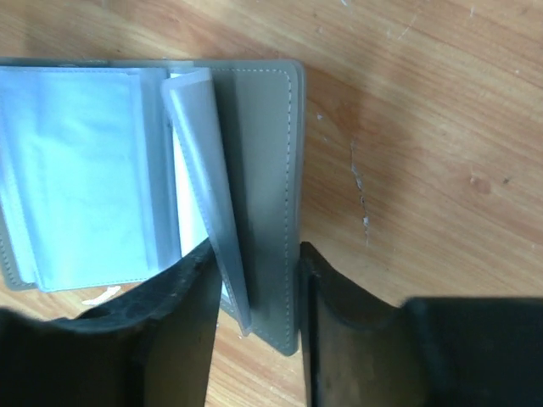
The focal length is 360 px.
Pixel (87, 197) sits 15 centimetres from the camera.
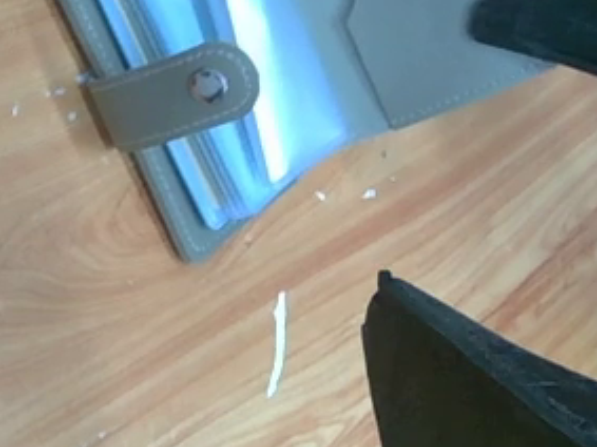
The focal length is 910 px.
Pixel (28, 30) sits 24 centimetres from the camera.
